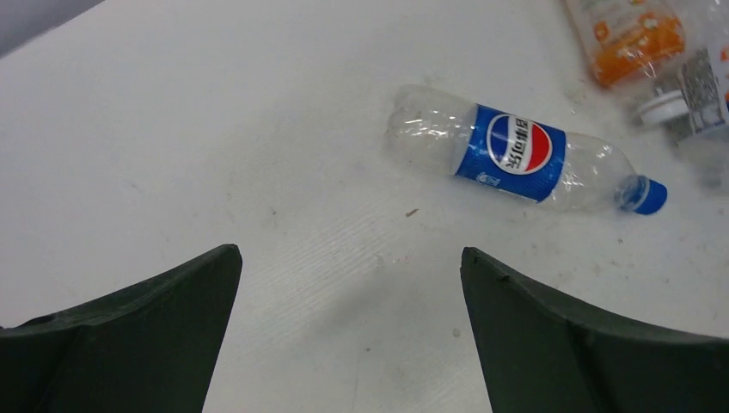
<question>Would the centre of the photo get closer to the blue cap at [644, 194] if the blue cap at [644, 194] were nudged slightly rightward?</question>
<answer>no</answer>
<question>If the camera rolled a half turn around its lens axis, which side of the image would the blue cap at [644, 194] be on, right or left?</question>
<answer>left</answer>
